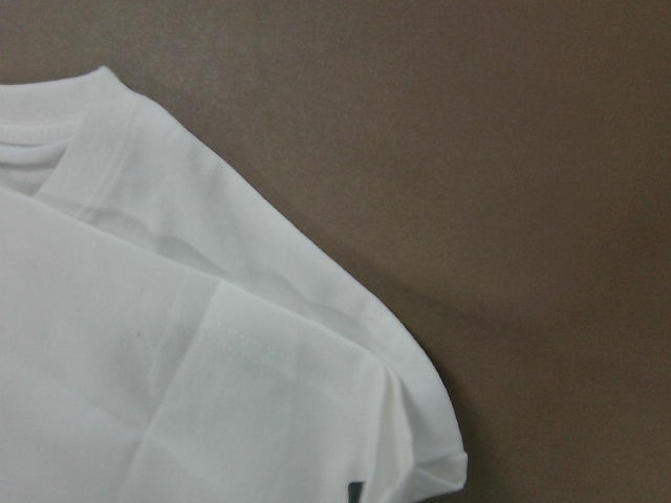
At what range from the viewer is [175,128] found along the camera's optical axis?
0.192 meters

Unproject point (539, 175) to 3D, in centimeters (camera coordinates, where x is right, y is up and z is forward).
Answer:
(6.9, 2.5, 16.4)

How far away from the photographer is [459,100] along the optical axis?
173 millimetres

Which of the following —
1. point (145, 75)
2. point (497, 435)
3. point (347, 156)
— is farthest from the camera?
point (145, 75)

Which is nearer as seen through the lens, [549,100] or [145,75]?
[549,100]

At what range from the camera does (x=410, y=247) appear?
0.171 meters

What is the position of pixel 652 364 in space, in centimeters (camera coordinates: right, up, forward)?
(9.9, -3.6, 15.1)

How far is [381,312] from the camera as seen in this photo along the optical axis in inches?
6.62

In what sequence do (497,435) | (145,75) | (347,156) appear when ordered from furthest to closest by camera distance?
(145,75)
(347,156)
(497,435)

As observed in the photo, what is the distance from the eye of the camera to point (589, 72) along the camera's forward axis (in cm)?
16.4

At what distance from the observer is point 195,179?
189 millimetres

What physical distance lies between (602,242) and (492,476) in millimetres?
84

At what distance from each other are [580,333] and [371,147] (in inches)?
3.73

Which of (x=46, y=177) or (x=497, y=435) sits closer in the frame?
(x=497, y=435)

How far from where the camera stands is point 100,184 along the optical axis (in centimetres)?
19.7

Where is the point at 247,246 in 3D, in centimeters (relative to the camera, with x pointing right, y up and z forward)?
(-3.3, 0.1, 18.2)

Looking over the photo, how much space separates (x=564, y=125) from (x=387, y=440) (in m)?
0.121

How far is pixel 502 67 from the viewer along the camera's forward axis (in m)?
0.171

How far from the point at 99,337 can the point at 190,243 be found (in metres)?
0.052

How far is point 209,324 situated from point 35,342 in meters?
0.077

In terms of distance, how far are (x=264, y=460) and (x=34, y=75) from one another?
7.49 inches

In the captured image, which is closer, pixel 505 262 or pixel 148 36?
pixel 505 262

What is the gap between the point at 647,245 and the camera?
155mm
